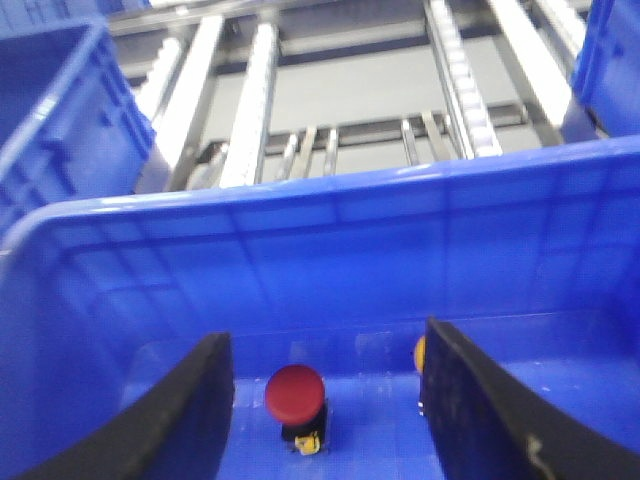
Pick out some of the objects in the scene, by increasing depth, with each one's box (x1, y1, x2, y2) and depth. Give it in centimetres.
- blue plastic bin: [0, 137, 640, 480], 33.8 cm
- blue plastic bin: [0, 21, 154, 235], 46.0 cm
- blue plastic bin: [572, 0, 640, 136], 49.5 cm
- metal frame: [111, 0, 596, 190], 82.2 cm

